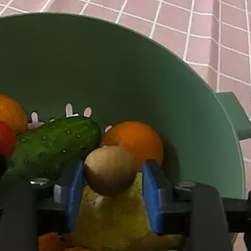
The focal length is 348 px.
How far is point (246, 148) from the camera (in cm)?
27.7
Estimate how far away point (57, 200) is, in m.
0.105
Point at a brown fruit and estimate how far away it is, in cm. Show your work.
Location: (109, 170)
Edges: (98, 148), (122, 192)
Size in pixels = √((122 - 98)² + (192 - 148)²) = 50 px
Physical size ≈ 2.3 cm
Depth = focal length × physical size / size in pixels = 348 × 2.3 / 50 = 16.0 cm
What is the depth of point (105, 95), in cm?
24.7
